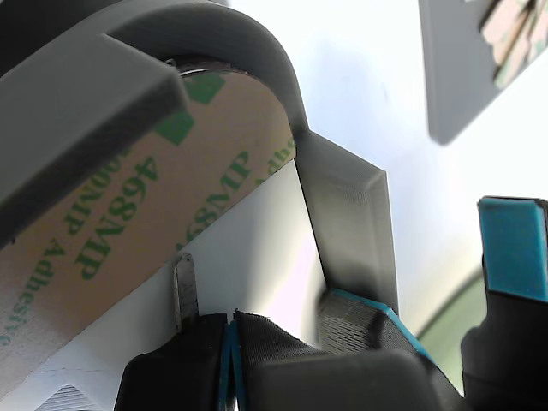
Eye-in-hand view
### What is the distance between the camera and the point at (310, 285)? Report lengths in inches.
5.7 in

### What distance separates the point at (162, 89) from the camera? Report lengths in inches.
2.8 in

### Next, the distance between the point at (162, 89) and the point at (485, 151). Report lengths in inches.
15.3 in

### Looking at this photo, is the point at (223, 27) farther from the camera than the point at (511, 44)?
no

### does the point at (485, 151) exceed 8 in in distance from the camera
yes

